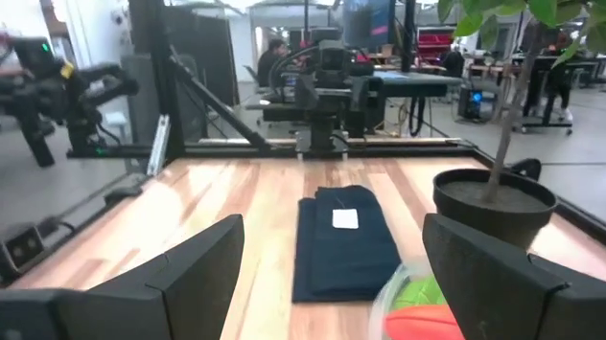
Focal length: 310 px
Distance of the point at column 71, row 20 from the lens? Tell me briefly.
Maybe 329.3 cm.

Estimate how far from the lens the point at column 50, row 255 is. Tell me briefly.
Roughly 40.2 cm.

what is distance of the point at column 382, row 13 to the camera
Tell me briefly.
It's roughly 102.0 cm from the lens.

